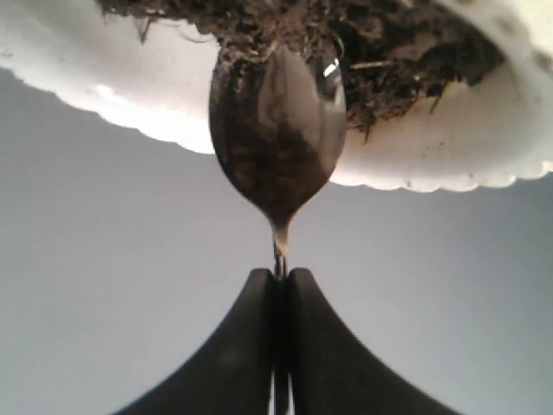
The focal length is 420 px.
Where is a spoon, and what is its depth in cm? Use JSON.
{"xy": [277, 108], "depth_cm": 10.6}
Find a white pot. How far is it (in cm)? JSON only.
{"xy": [117, 67], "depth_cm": 13.1}
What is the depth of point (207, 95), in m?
0.145
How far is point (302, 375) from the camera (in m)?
0.070
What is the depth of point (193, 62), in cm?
14.1
